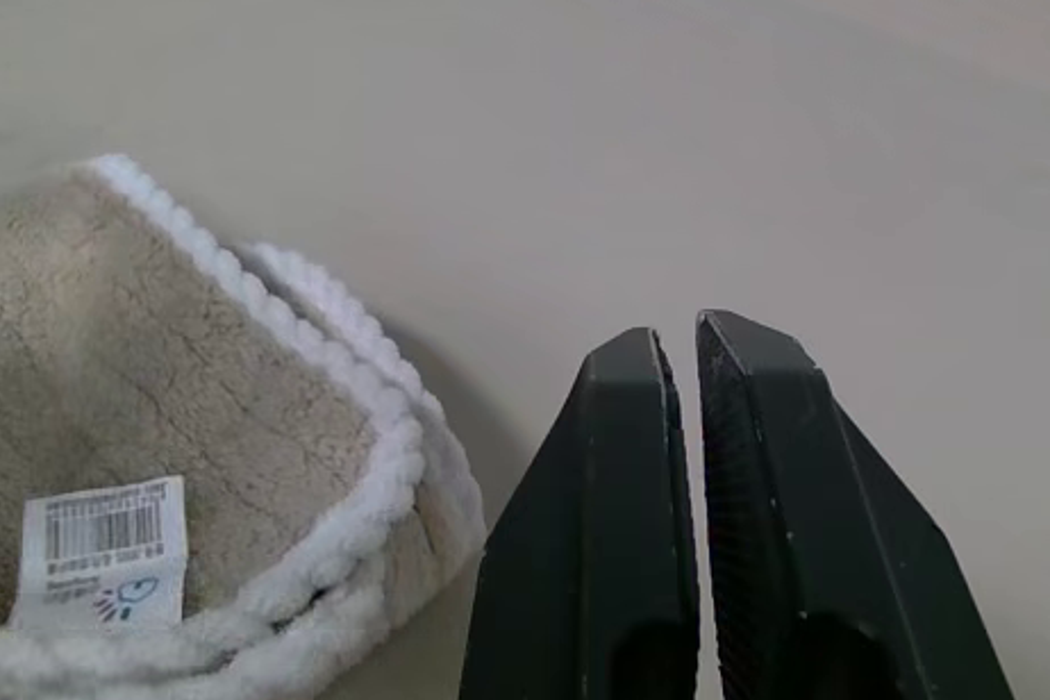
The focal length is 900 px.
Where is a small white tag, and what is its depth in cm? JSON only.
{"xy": [101, 564], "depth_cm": 16.1}
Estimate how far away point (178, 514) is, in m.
0.168
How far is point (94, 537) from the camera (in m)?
0.165
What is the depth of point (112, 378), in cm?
18.8
